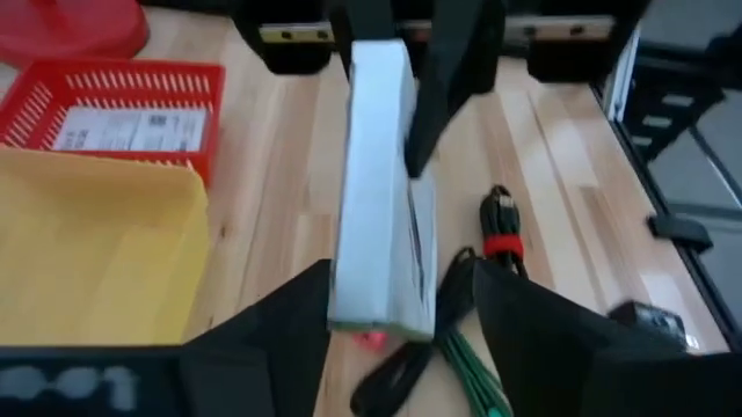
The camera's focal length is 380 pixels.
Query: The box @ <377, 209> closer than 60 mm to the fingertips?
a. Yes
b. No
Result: a
